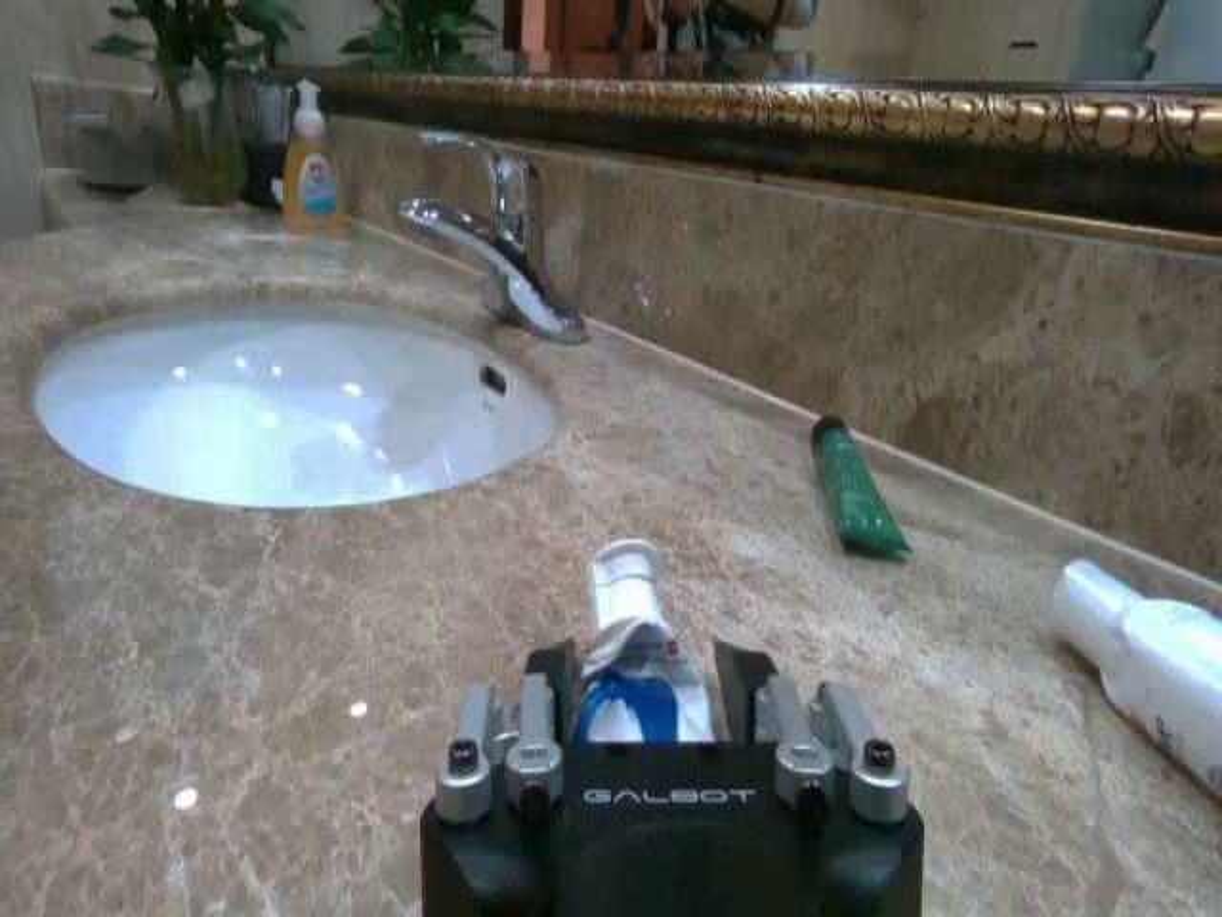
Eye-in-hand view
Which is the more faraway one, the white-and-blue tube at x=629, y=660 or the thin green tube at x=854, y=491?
The thin green tube
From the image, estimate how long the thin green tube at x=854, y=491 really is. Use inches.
3 inches
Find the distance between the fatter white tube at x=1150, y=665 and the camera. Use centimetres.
22 centimetres
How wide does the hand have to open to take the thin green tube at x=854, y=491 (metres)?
0.03 metres
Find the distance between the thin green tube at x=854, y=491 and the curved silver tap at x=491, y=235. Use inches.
15 inches
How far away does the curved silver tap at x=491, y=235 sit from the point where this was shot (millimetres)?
565 millimetres
